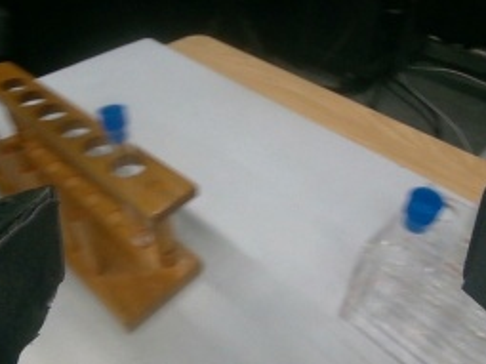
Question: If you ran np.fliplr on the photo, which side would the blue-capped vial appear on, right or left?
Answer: left

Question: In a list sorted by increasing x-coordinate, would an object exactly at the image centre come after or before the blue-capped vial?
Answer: before

